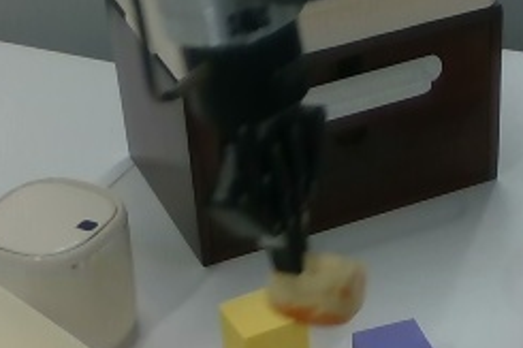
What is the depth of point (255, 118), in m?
0.785
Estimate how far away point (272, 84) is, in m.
0.777
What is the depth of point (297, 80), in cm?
79.0
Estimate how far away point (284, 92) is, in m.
0.784
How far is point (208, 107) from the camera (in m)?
0.794
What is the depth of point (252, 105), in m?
0.781
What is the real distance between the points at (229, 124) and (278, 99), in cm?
3.4
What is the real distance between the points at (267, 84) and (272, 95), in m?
0.007
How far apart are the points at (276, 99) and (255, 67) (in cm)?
2.5
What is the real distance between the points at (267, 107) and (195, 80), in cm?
4.8
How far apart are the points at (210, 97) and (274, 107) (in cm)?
3.9
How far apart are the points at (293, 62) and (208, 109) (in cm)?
6.0
